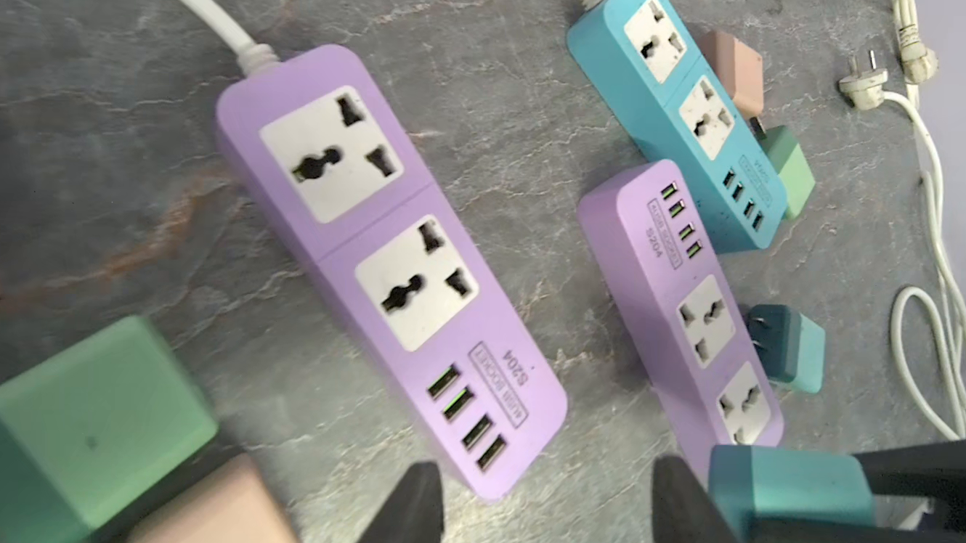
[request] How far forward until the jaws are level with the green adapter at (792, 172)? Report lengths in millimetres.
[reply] Looks like 227 millimetres.
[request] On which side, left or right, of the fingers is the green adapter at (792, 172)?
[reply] From what I can see, right.
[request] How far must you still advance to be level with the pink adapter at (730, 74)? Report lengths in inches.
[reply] 9.1 inches from the fingertips.
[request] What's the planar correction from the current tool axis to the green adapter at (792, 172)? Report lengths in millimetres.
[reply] The gripper should go 166 millimetres right and 32 millimetres down.
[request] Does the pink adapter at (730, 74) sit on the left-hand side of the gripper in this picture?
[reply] No.
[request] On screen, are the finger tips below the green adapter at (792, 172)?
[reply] Yes.
